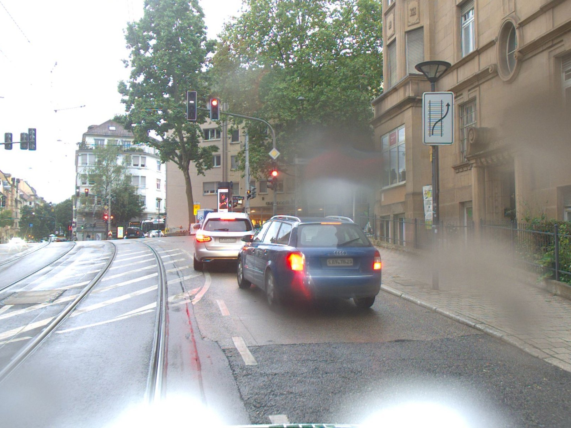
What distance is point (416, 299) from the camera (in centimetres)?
1019

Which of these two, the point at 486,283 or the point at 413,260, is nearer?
the point at 486,283

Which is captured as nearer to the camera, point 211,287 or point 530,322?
point 530,322

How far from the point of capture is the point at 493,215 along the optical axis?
17346 millimetres

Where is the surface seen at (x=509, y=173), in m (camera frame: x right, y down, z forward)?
(6.73, -1.15, 17.29)

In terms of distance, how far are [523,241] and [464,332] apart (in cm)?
837

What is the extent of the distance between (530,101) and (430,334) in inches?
407

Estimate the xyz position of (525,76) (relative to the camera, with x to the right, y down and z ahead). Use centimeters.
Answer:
(666, -363, 1596)

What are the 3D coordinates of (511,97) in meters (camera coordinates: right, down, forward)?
(6.54, -3.22, 16.65)

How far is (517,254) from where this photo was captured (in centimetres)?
1277

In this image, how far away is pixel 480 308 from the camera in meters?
9.32

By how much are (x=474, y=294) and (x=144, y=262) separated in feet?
33.5

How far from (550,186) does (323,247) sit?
8.95 m

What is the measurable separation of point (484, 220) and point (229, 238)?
25.7 feet

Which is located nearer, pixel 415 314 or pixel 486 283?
pixel 415 314

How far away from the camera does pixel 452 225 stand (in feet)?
65.4

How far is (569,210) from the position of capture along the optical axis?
568 inches

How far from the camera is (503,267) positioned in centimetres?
1330

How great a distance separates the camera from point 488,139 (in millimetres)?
17187

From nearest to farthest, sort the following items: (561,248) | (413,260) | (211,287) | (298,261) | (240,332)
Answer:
(240,332) → (298,261) → (561,248) → (211,287) → (413,260)

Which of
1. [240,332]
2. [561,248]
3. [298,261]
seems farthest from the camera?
[561,248]

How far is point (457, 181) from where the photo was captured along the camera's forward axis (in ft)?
65.1

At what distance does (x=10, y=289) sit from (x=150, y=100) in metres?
52.1
